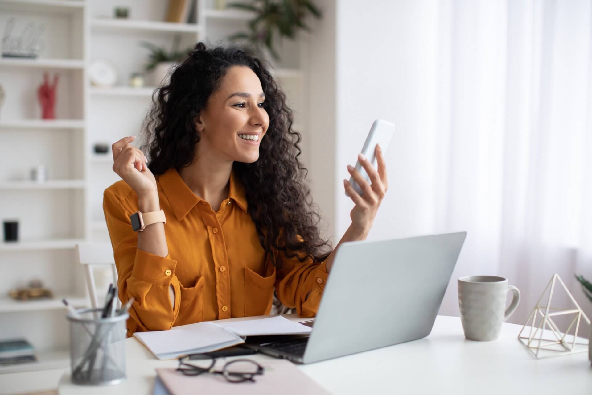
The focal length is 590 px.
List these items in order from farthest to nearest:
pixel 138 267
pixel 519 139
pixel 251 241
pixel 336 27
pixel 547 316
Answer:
pixel 336 27, pixel 519 139, pixel 251 241, pixel 138 267, pixel 547 316

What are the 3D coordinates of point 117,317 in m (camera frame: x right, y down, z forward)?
(-0.26, 0.18, 0.87)

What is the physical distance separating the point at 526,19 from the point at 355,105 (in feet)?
3.20

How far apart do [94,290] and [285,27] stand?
6.59 ft

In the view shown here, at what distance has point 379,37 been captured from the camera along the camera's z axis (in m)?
3.22

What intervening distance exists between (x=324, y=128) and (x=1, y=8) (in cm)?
185

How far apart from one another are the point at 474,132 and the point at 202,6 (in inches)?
67.0

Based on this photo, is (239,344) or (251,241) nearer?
(239,344)

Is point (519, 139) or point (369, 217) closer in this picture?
point (369, 217)

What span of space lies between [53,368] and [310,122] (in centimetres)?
198

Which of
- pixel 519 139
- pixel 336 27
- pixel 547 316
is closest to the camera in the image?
pixel 547 316

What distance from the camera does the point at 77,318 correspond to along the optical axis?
86 centimetres

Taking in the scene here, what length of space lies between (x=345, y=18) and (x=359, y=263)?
8.07 feet

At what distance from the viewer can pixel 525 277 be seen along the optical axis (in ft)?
8.54

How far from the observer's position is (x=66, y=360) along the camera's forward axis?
3.21 m

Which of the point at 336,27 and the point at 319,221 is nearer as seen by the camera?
the point at 319,221

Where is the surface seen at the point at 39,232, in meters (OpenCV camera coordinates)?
(-1.44, 0.20, 3.31)

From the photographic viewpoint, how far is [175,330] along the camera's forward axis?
3.91ft

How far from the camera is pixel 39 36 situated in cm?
325

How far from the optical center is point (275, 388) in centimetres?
86

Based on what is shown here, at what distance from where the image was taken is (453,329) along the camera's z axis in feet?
4.01

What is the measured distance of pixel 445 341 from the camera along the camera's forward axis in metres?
1.13

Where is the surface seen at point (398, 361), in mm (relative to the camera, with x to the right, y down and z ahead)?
(177, 282, 1014)
